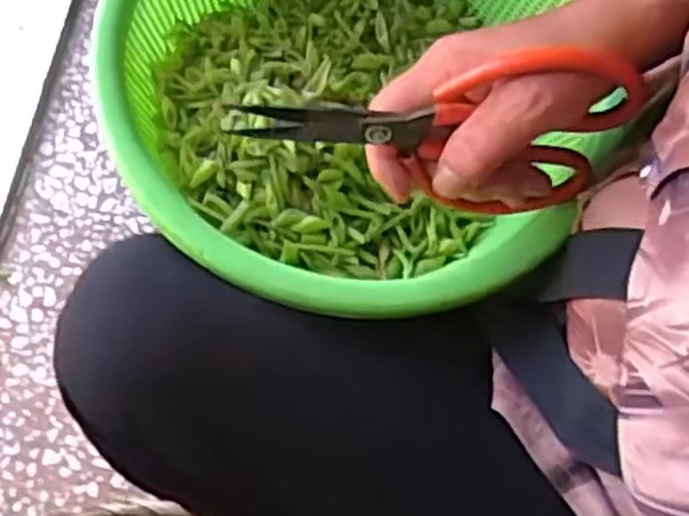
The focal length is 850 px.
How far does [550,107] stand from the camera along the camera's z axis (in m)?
0.354

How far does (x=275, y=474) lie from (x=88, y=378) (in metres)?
0.103

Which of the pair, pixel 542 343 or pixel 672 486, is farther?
pixel 542 343

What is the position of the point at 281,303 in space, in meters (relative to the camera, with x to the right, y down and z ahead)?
(-0.032, 0.022, 0.417)

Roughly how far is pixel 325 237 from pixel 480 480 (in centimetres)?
14.3

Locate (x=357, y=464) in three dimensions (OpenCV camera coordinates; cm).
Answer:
(0.4, 9.9, 42.9)

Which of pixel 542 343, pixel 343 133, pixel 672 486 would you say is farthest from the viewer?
pixel 542 343

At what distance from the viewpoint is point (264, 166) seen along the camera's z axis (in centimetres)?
46.5

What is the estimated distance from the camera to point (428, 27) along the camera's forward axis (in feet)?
1.829

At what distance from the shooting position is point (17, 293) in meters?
0.825

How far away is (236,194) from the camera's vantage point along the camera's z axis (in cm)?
46.4

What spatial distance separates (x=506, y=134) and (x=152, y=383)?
20.3 cm

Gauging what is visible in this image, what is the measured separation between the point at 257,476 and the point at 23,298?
1.598 feet

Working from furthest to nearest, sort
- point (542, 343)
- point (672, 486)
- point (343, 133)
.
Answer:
point (542, 343) → point (343, 133) → point (672, 486)

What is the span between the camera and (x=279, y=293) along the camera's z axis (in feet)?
1.354

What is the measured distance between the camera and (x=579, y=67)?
13.99 inches

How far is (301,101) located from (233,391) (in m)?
0.171

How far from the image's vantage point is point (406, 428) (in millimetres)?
427

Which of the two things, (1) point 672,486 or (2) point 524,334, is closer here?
(1) point 672,486

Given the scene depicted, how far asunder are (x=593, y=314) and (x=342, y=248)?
138 millimetres

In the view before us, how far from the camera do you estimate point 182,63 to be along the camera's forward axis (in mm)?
496

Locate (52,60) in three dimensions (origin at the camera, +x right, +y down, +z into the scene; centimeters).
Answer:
(-33.2, -22.3, 91.4)
